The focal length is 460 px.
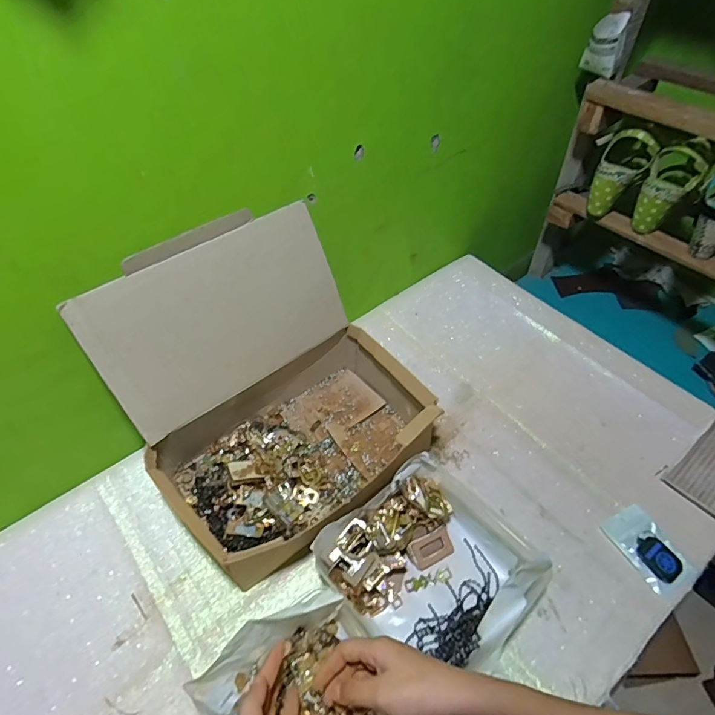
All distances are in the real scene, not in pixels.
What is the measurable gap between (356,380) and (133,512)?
0.367 m

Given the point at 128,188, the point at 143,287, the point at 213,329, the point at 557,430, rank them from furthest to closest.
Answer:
the point at 557,430, the point at 213,329, the point at 143,287, the point at 128,188

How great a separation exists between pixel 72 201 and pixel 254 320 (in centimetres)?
23.6

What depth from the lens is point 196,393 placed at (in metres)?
0.581

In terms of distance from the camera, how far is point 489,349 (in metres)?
0.777

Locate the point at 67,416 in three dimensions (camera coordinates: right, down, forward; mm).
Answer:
(-369, 75, 579)

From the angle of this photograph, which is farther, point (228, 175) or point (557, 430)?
point (557, 430)

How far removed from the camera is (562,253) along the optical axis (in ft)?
3.495

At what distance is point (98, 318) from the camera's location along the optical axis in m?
0.498

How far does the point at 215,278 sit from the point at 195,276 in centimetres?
2.5

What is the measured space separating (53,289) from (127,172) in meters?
0.143

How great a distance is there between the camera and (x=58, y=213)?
43.2 centimetres

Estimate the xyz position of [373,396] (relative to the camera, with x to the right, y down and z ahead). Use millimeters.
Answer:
(25, 61, 704)

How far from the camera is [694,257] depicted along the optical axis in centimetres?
73.9

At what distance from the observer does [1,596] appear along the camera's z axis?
54.8cm

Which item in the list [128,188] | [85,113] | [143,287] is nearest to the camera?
[85,113]

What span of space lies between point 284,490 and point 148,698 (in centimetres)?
25.2

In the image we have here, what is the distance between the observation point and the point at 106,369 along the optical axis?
513mm

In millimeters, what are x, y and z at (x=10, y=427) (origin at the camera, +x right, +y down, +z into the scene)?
(-411, 84, 541)

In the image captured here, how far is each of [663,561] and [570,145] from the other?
0.719 m

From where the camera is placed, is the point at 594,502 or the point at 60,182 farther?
the point at 594,502

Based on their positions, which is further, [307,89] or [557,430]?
[557,430]

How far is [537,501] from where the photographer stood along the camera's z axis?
2.019 feet
